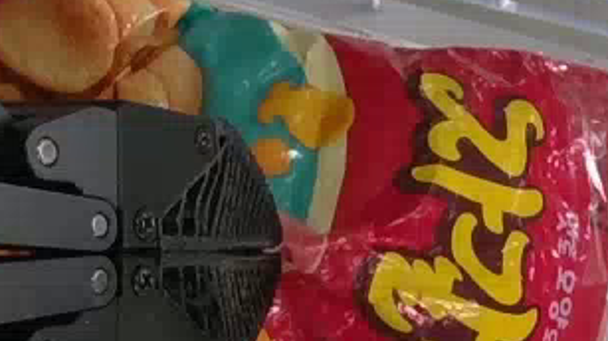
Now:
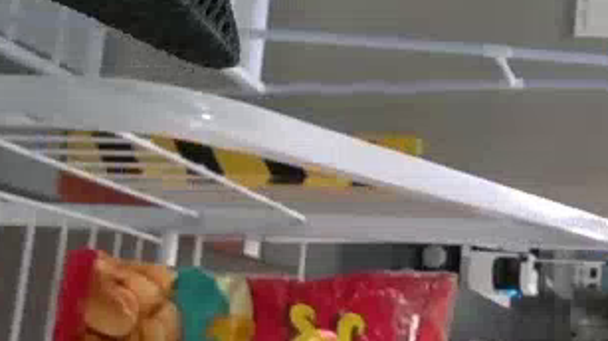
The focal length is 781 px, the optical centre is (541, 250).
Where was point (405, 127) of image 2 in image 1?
hidden
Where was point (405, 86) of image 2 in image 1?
out of view
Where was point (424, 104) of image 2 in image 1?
hidden
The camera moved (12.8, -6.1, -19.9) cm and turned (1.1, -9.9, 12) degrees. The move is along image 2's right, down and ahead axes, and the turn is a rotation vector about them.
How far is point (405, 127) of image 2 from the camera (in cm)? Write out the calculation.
Match in image 1: hidden, so can't triangulate
Depth by eye ~ 161.4 cm
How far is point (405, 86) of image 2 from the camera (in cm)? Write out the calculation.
Match in image 1: out of view, so can't triangulate
Depth by eye ~ 150.8 cm
